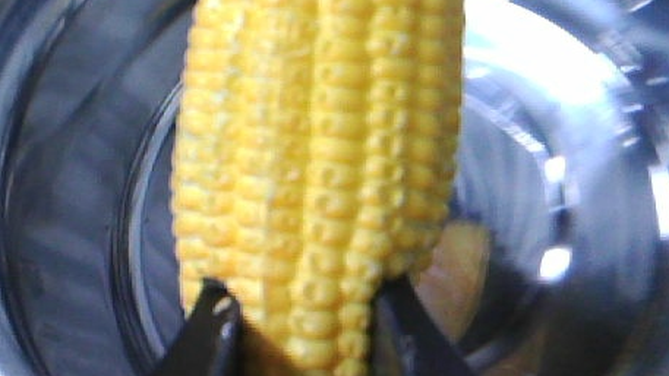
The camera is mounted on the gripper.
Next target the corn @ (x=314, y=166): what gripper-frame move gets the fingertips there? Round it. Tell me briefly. Roughly 0.00 metres right, 0.03 metres up and 0.01 metres back.
